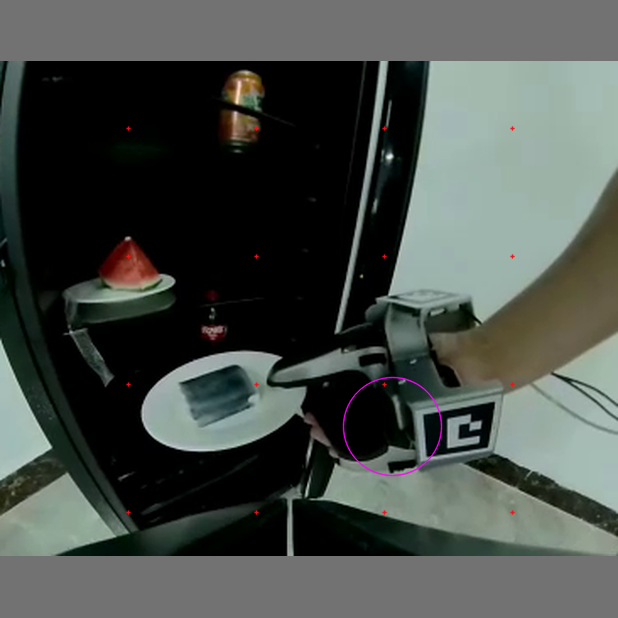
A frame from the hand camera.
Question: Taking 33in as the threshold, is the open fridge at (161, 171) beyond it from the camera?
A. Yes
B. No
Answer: B

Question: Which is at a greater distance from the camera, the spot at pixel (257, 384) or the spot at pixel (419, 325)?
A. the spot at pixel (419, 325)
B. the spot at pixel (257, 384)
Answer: B

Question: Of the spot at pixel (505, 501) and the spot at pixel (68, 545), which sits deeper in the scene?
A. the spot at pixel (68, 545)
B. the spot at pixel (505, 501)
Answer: B

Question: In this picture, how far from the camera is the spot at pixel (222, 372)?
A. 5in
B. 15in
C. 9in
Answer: C

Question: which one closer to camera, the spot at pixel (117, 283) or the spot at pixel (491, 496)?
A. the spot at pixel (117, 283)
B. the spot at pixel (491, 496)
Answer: A

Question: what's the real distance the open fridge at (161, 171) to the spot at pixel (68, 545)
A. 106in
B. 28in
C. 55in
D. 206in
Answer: B

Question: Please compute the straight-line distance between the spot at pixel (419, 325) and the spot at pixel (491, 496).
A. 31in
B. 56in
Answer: A

